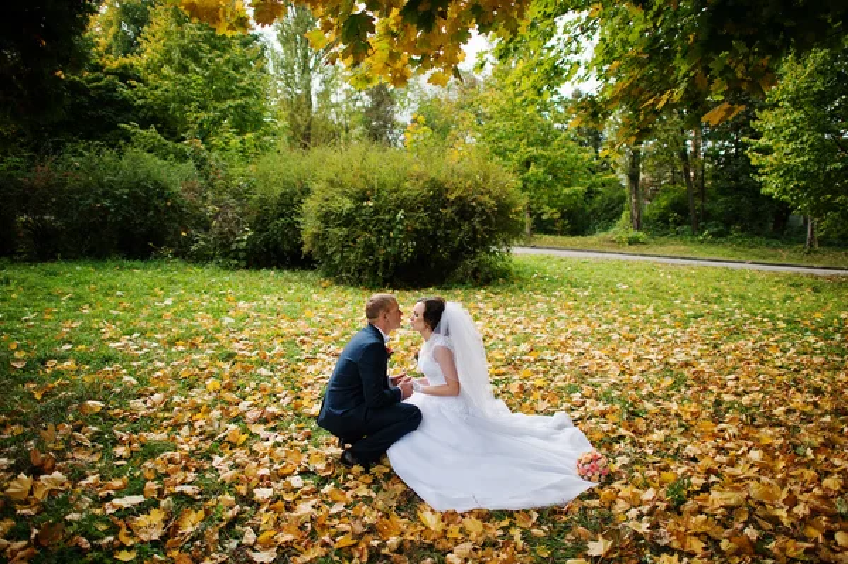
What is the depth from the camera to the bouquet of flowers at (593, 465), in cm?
353.3
